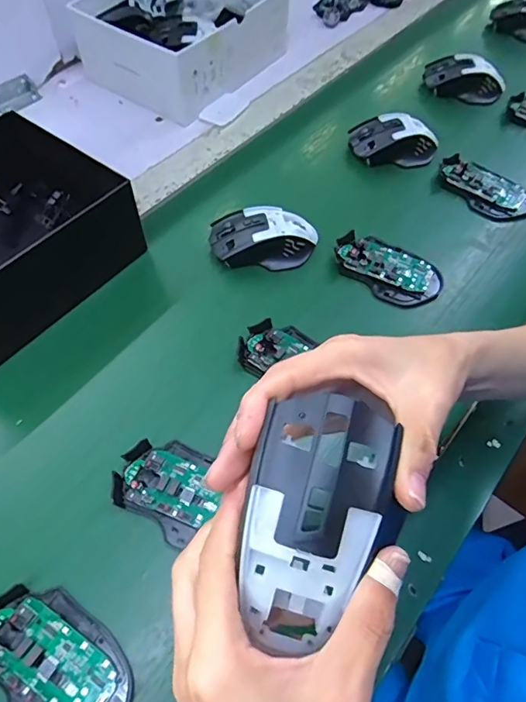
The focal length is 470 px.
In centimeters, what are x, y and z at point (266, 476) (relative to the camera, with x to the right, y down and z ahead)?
(0.1, 5.1, 18.6)

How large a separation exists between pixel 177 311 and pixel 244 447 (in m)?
0.323

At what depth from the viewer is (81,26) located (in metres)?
0.630

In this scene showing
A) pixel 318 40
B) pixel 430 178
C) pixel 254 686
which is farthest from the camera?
pixel 318 40

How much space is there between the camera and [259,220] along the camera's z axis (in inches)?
19.38

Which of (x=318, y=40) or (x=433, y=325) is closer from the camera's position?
(x=433, y=325)

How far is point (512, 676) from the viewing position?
8.97 inches

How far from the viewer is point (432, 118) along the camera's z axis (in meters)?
0.721

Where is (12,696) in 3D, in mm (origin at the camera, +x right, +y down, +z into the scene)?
(-164, 226, 291)

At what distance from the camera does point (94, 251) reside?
0.481 metres

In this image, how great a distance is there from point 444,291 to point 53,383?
1.368 feet

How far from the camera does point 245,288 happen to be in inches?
19.79

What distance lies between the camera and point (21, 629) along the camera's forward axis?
0.306 metres

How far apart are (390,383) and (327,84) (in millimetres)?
641

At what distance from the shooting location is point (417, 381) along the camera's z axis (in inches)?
8.78

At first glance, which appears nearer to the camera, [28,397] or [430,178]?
[28,397]

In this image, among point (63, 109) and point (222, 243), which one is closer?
point (222, 243)

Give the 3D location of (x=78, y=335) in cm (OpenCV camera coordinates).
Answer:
(-19.4, -1.5, 49.3)

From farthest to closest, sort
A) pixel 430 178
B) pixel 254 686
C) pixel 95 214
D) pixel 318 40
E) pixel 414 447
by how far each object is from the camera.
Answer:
pixel 318 40 → pixel 430 178 → pixel 95 214 → pixel 414 447 → pixel 254 686

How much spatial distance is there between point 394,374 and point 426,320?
277 mm

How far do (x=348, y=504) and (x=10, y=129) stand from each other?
0.531 metres

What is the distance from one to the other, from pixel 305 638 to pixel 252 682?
41 millimetres

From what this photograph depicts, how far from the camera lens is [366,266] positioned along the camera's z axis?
19.43 inches
